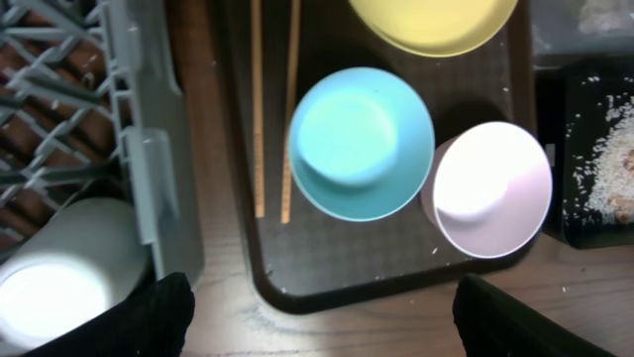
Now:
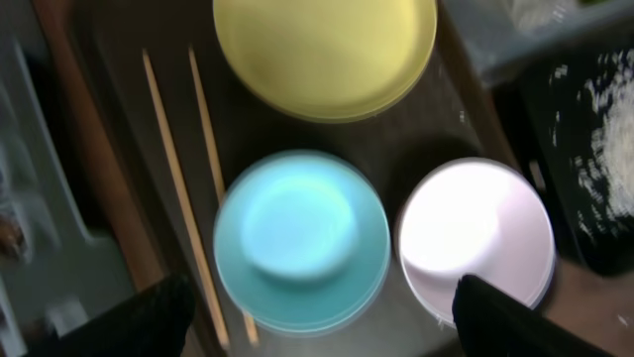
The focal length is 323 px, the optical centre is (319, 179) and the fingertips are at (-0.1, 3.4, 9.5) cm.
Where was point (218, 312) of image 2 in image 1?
[261, 190]
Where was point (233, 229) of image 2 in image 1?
[299, 122]
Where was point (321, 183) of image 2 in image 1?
[384, 104]
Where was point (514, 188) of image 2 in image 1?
[534, 160]
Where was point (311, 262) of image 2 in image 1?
[350, 172]
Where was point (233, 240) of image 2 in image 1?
[295, 132]
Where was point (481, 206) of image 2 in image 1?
[499, 171]
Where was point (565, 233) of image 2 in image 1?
[555, 210]
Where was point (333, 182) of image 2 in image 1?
[395, 106]
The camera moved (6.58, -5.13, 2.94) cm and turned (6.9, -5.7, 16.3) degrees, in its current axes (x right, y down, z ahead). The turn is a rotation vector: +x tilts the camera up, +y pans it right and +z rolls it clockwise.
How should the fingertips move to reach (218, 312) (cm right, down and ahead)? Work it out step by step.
Same point in image 1: (261, 190)
Lens distortion: small
Without the rotation = (261, 190) rotated by (-6.9, 5.7, -16.3) degrees = (304, 240)
Shift in x = 304 - 218 = 86 px
Pixels from centre = 304 - 319 = -15 px
Depth = (focal length * move right - pixels from centre * move ahead) / shift = (323 * 6.58 - (-15) * 2.94) / 86 = (2125.34 - (-44.1)) / 86 = 2169.44 / 86 = 25.2 cm
Right of the camera ~ -8.0 cm
Down from the camera ~ 10.5 cm
From the fingertips = (right, down, depth) - fingertips = (-8.0, 10.5, 25.2) - (-0.1, 3.4, 9.5) = (-7.9, 7.1, 15.7) cm
Between the fingers? no
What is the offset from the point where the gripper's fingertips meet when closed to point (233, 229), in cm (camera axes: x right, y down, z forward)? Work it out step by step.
Same point in image 1: (299, 122)
Lens distortion: small
Without the rotation = (299, 122) rotated by (-6.9, 5.7, -16.3) degrees = (321, 164)
Shift in x = 321 - 233 = 88 px
Pixels from centre = 321 - 319 = 2 px
Depth = (focal length * move right - pixels from centre * move ahead) / shift = (323 * 6.58 - 2 * 2.94) / 88 = (2125.34 - 5.88) / 88 = 2119.46 / 88 = 24.1 cm
Right of the camera = (x - centre x) * depth / focal length = (233 - 319) * 24.1 / 323 = -6.4 cm
Down from the camera = (y - centre y) * depth / focal length = (229 - 179) * 24.1 / 323 = 3.7 cm
From the fingertips = (right, down, depth) - fingertips = (-6.4, 3.7, 24.1) - (-0.1, 3.4, 9.5) = (-6.3, 0.3, 14.6) cm
Between the fingers? no
